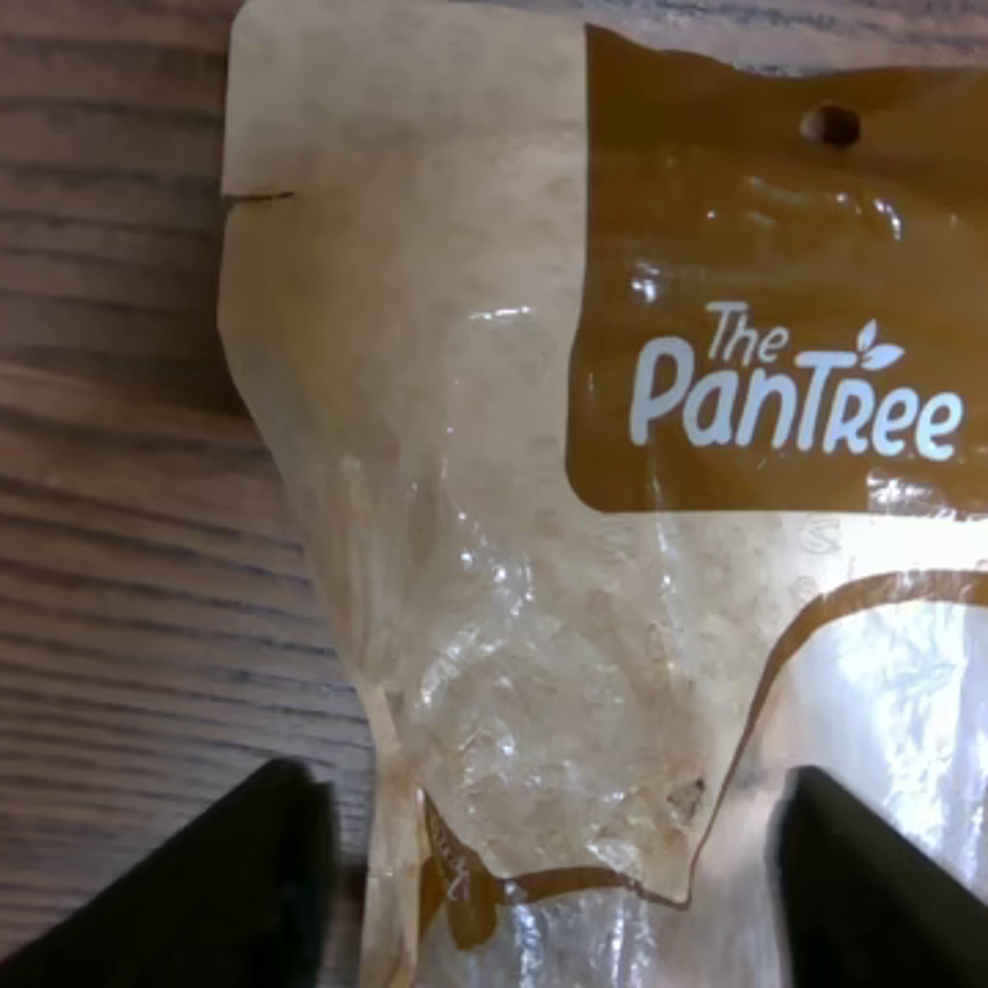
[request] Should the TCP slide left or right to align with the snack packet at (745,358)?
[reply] Right
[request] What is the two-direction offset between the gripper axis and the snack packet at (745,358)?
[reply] 0.027 m right, 0.038 m up
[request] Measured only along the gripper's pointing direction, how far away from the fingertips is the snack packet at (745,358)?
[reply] 0.039 m
